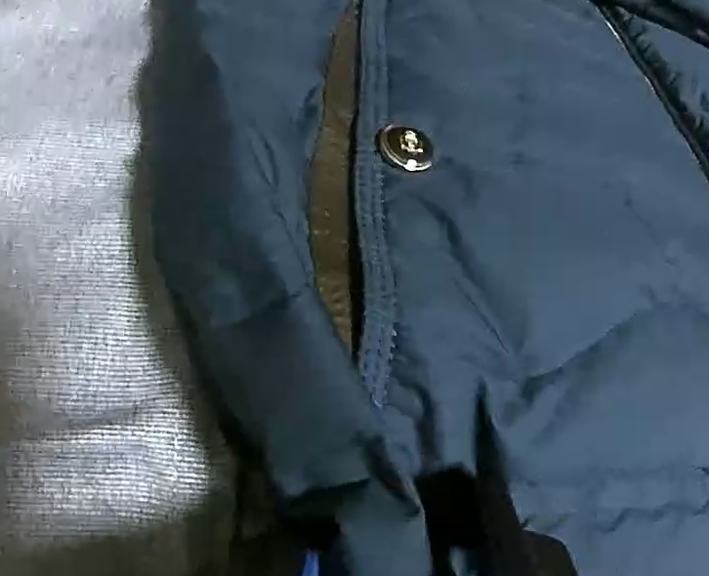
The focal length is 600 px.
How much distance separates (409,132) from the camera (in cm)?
15.8

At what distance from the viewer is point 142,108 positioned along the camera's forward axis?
0.533ft

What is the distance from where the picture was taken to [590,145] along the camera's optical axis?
0.616 feet

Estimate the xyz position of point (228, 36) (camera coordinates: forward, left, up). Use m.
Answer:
(0.158, 0.037, 0.072)

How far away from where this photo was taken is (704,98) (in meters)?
0.262

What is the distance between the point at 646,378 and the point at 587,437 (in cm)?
2.8

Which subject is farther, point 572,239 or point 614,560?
point 572,239

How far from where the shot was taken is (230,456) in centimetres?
12.5

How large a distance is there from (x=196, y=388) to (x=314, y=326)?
34 millimetres

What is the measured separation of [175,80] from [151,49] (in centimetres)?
3.4

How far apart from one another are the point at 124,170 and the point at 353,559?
0.368ft

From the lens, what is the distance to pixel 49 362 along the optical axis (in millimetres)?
120

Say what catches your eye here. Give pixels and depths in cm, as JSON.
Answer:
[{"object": "navy padded jacket", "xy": [545, 249], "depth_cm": 15.4}]

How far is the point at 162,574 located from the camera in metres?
0.110

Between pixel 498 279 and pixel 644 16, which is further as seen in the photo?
pixel 644 16

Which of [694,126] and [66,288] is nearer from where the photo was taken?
[66,288]

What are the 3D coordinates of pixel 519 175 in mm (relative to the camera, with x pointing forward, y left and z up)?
(165, -46, 33)

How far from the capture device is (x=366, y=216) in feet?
0.462
